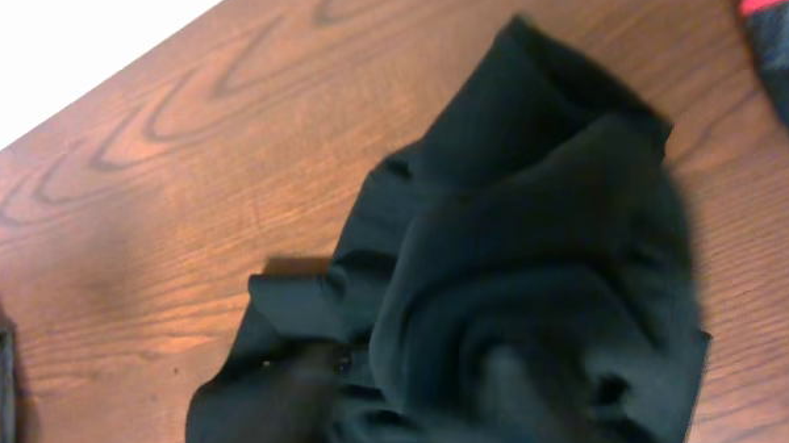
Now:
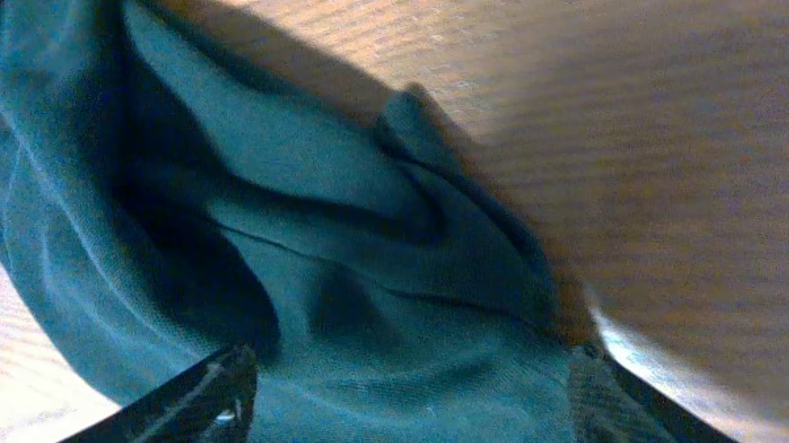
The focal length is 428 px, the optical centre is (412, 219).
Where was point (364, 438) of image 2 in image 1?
out of view
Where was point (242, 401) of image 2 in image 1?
on the gripper
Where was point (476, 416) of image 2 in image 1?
out of view
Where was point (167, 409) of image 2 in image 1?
on the gripper
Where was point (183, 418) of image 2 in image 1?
on the gripper
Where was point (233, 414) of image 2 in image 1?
on the gripper
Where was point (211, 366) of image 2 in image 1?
on the gripper
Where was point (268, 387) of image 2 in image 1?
out of view
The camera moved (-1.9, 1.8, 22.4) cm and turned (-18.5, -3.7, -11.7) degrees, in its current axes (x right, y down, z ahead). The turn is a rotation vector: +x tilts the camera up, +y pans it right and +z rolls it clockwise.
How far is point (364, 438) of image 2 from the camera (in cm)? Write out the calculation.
Match in image 1: out of view, so can't triangulate
Depth ≈ 14.3 cm
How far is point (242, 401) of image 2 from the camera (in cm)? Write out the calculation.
Match in image 1: it moves with the camera, so can't triangulate
Depth ≈ 8.9 cm
